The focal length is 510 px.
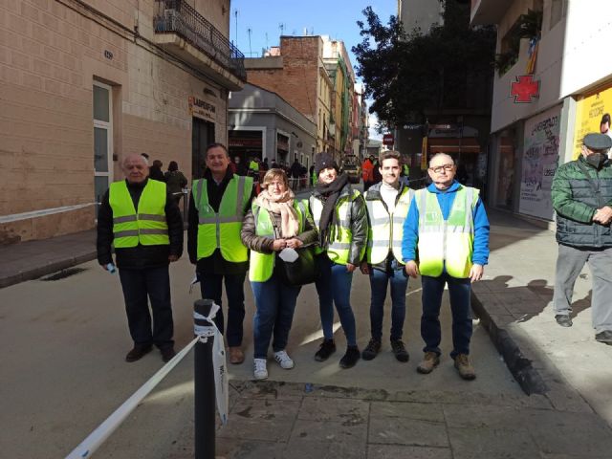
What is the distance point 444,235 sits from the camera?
3779mm

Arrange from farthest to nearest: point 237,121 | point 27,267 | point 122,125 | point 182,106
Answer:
point 237,121
point 182,106
point 122,125
point 27,267

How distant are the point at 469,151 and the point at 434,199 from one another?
22.0m

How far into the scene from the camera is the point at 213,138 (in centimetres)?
1933

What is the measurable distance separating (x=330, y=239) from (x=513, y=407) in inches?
68.1

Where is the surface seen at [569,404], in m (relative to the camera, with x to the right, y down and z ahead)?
(1.69, 1.12, 3.25)

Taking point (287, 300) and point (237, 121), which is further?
point (237, 121)

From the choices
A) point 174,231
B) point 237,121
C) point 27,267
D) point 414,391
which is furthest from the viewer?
point 237,121

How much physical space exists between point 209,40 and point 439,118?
13.9m

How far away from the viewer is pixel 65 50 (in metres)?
10.3

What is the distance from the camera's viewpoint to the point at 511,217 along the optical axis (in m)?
15.1

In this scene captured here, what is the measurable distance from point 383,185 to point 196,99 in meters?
14.2

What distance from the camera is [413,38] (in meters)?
25.4

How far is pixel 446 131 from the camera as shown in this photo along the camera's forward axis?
976 inches

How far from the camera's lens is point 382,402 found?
3406mm

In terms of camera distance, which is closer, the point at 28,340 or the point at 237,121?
the point at 28,340

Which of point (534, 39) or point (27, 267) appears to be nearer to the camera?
point (27, 267)

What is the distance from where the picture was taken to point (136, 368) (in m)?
4.09

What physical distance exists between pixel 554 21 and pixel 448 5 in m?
14.8

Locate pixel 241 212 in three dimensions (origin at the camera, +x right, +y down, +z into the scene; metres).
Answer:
(-0.52, -0.14, 4.11)

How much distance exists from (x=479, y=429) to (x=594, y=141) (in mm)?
2776

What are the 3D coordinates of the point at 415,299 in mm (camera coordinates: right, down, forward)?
(1360, 873, 6301)

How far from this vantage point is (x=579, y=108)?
11.0m
